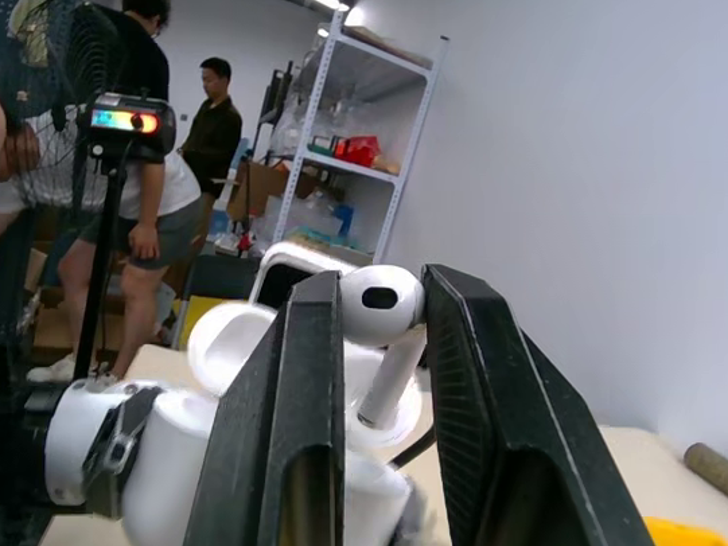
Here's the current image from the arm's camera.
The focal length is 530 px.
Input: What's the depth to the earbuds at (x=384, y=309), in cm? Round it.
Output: Depth: 10 cm.
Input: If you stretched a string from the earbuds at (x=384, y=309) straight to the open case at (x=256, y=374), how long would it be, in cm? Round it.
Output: approx 3 cm
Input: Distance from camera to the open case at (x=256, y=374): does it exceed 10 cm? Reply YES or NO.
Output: NO
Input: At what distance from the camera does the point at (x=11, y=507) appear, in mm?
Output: Maybe 248 mm.
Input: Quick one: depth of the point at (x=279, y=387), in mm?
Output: 66 mm from the camera.
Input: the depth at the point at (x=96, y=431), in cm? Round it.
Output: Roughly 24 cm from the viewpoint.
